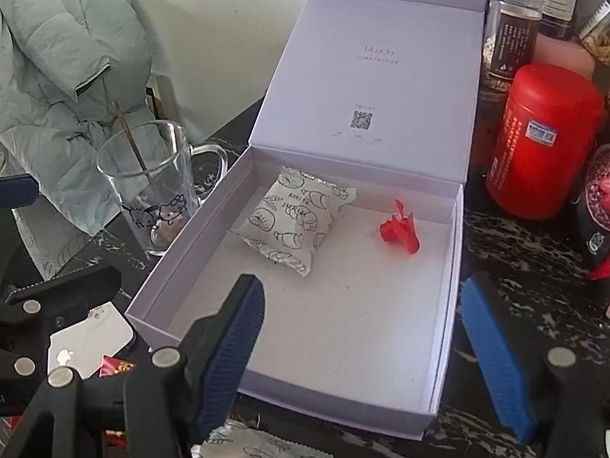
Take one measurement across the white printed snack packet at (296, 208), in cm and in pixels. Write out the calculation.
Actual span ≈ 8.8 cm
Edges: (266, 257), (316, 177)
Apparent span = sqrt((316 - 266)^2 + (257 - 177)^2) = 94 px
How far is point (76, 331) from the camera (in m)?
0.251
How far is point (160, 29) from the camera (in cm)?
78.2
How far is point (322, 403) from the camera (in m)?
0.215
